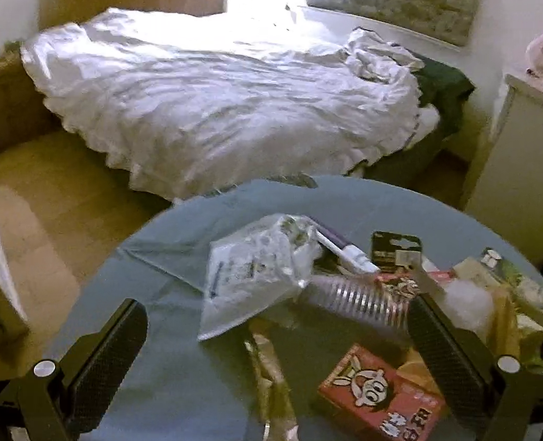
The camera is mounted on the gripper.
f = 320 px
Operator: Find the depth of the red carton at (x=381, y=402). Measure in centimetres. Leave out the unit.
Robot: 18.0
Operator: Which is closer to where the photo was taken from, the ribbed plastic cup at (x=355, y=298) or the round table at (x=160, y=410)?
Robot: round table
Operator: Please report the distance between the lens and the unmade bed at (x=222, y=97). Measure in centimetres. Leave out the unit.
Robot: 82.0
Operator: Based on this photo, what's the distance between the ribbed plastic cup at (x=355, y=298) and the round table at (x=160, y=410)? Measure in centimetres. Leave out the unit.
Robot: 17.2
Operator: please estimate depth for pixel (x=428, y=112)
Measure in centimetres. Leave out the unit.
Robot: 116.7
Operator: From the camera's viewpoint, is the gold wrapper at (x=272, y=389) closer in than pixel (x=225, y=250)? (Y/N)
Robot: Y.
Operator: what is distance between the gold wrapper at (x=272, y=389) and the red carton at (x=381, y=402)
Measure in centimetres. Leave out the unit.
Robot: 7.5
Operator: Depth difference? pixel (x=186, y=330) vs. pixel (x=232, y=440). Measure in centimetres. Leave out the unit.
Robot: 6.0
